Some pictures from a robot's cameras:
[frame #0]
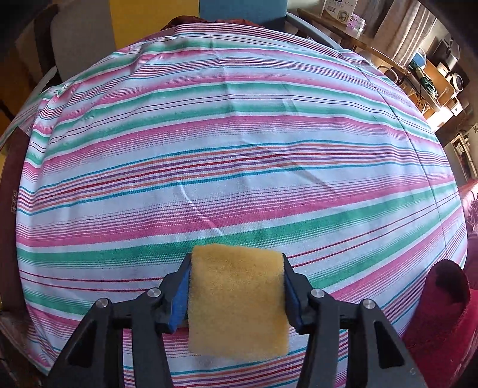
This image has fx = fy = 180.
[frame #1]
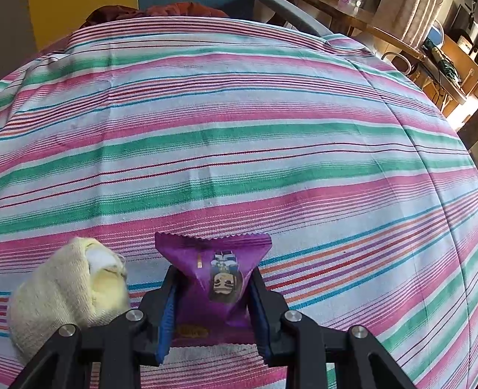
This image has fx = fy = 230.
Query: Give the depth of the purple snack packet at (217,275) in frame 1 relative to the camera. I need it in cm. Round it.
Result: 9
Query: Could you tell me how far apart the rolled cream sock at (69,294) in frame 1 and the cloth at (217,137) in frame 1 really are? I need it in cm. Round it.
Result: 14
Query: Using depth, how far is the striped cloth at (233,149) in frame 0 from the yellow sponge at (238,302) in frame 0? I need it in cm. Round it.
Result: 12
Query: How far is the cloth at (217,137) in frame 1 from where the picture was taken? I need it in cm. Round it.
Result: 16
